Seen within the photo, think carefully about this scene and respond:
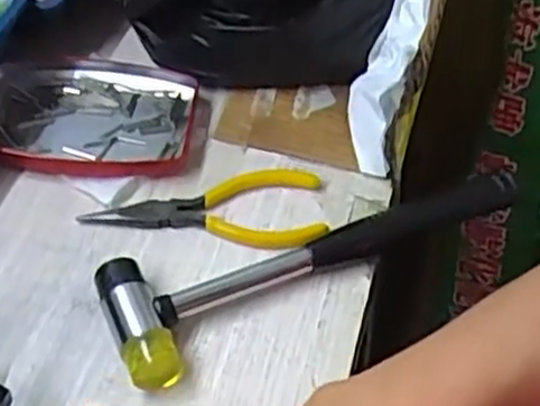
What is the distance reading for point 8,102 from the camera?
464mm

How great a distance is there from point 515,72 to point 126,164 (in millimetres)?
336

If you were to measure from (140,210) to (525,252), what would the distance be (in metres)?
0.427

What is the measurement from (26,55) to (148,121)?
93 mm

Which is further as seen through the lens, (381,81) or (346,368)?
(381,81)

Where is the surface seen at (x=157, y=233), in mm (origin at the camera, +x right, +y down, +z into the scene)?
(-59, 16, 414)

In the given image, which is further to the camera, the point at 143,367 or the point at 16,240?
the point at 16,240

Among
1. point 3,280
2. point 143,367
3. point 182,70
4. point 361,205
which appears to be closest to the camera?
point 143,367

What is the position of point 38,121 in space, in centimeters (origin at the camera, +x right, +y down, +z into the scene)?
(-13.6, -4.8, 46.3)

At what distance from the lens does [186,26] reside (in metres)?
0.466

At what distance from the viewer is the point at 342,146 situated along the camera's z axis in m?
0.459

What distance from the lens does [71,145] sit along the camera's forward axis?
45.1cm

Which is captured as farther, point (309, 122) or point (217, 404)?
point (309, 122)

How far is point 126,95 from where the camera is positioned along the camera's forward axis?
481 mm

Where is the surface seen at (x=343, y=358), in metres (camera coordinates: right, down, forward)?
(0.035, 0.074, 0.377)

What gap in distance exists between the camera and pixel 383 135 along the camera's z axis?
17.20 inches

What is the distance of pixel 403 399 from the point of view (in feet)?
0.955

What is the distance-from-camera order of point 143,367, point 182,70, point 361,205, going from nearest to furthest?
1. point 143,367
2. point 361,205
3. point 182,70

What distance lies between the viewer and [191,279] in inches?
16.14

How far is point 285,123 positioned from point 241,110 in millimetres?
28

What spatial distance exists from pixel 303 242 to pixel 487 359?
138 millimetres

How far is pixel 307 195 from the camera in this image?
0.436 metres

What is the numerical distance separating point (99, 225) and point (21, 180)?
0.056 meters
